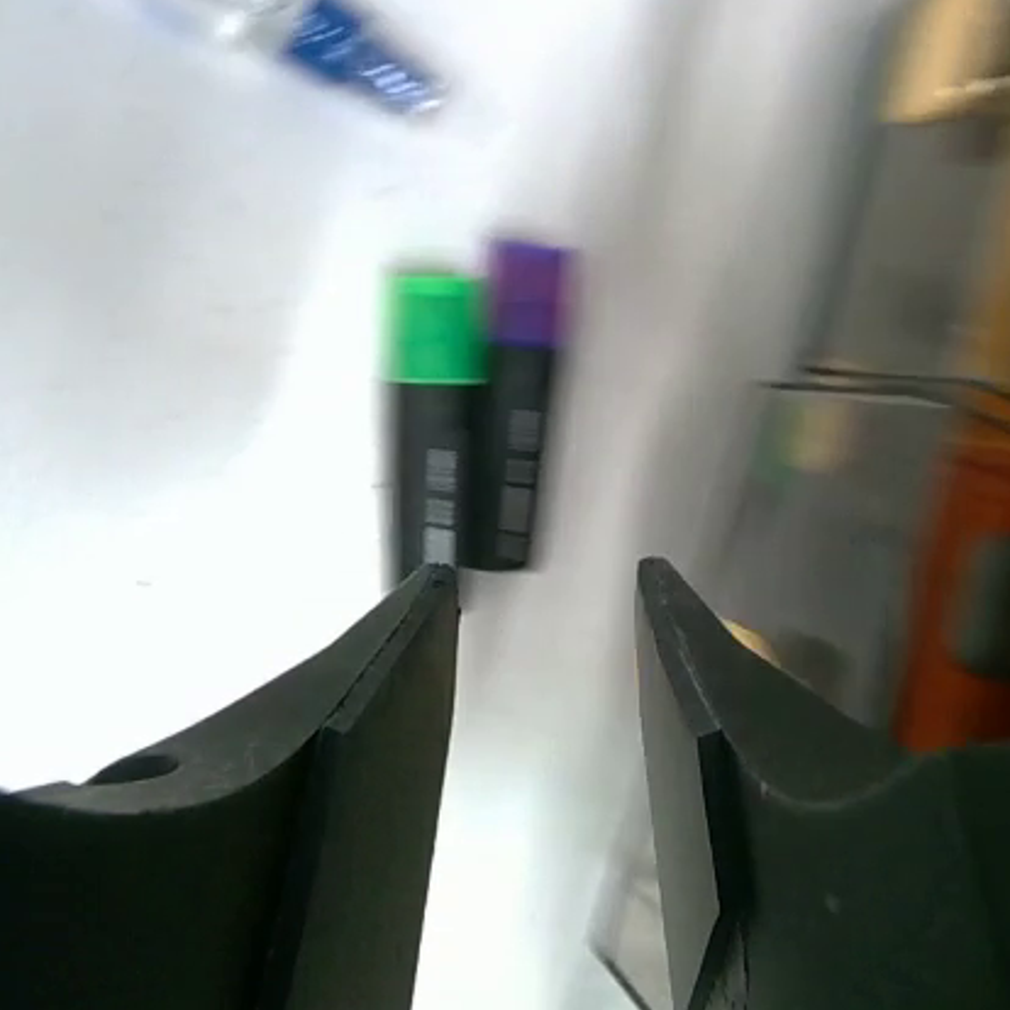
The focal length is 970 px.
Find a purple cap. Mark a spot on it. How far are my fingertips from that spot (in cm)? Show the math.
Where the fingertips would meet: at (546, 585), depth ≈ 14.9 cm
Purple cap: at (523, 269), depth ≈ 29.6 cm
Forward = object depth - fingertip depth = 29.6 - 14.9 = 14.7 cm
Right of the fingertips ≈ -1.2 cm
Down from the fingertips ≈ -7.8 cm
Total distance = √(forward² + right² + down²) = √(14.7² + (-1.2)² + (-7.8)²) = 16.7 cm
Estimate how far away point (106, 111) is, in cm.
25.3
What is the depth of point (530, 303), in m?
0.30
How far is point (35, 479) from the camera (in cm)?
25.6
